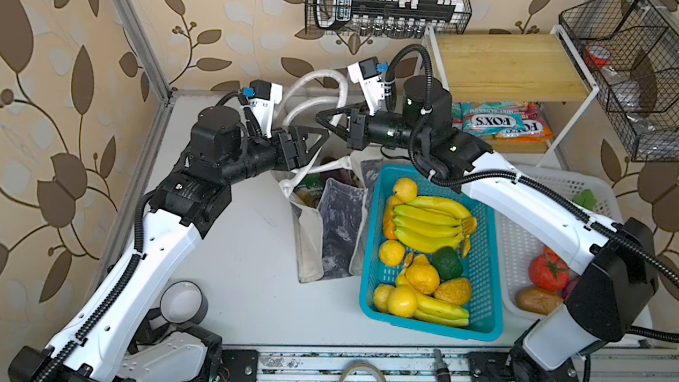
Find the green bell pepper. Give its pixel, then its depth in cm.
(447, 259), 83.3 cm
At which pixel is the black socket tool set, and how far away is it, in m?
(391, 12), 0.849 m
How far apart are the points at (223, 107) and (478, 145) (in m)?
0.373
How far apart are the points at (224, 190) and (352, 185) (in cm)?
24.7
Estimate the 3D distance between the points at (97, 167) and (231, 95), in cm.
49.9
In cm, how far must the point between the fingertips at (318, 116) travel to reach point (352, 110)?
7.9
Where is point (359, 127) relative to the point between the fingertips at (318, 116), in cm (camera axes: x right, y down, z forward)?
6.8, 2.0, -7.5
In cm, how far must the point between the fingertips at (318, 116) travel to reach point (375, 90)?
11.7
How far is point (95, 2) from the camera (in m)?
0.937
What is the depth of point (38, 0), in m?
0.756
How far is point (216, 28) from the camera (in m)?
1.097
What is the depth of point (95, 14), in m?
0.925
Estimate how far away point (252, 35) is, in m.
1.104
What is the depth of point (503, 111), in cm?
89.8
